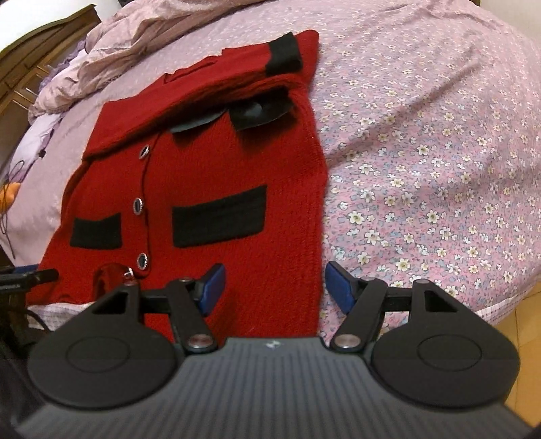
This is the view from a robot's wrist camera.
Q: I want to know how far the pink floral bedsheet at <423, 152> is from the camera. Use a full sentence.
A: Measured from the camera, the pink floral bedsheet at <423, 152> is 7.6 inches away.
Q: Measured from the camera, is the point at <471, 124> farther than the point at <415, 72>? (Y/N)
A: N
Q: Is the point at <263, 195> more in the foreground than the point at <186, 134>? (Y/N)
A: Y
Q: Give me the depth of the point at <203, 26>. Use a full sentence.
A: The point at <203, 26> appears at a camera distance of 24.0 inches.
